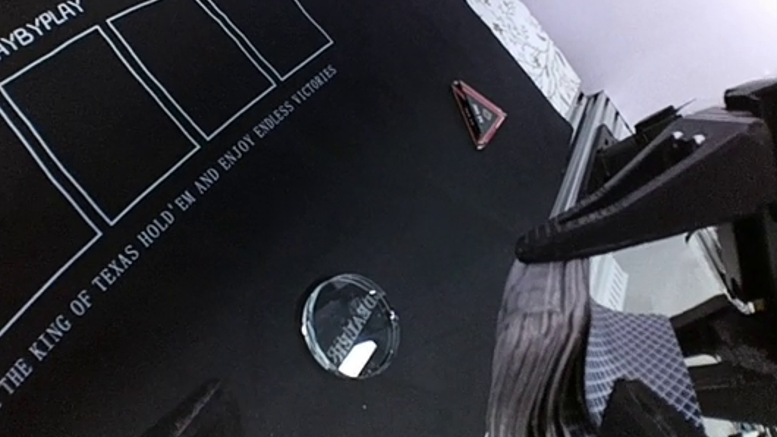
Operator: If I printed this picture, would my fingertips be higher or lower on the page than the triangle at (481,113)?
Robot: lower
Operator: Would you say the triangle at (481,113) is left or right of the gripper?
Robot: right
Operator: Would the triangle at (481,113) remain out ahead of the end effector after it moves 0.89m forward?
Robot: no
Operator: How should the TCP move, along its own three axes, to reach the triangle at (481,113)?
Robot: right by 0.055m / down by 0.075m / forward by 0.375m
